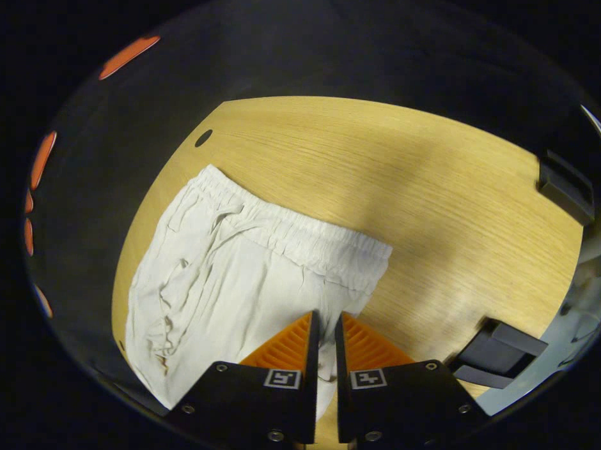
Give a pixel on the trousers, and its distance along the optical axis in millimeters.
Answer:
(220,274), 195 millimeters

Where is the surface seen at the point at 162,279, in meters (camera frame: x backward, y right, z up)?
(-0.254, -0.218, -0.092)

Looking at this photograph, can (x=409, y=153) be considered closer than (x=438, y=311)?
No

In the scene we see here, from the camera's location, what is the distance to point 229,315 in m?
0.17

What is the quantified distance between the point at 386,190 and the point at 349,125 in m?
0.12

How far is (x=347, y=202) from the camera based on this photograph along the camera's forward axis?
0.18 m

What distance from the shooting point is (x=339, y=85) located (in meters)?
0.49

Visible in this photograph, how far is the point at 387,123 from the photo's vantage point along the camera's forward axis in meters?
0.19

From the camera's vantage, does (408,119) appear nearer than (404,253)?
No

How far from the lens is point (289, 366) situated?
75 mm

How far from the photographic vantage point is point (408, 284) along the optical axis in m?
0.13

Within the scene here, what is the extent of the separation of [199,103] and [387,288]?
0.64m

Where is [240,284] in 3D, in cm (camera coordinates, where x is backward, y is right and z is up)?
(-18.2, -5.9, -6.3)

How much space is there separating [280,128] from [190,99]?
0.38m

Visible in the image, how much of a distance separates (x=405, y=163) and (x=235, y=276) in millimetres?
204

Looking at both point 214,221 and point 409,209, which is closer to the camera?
point 409,209

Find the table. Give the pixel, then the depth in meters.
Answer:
(425,185), 0.150 meters

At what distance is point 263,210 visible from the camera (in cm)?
20.4

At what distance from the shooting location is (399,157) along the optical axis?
0.559 feet
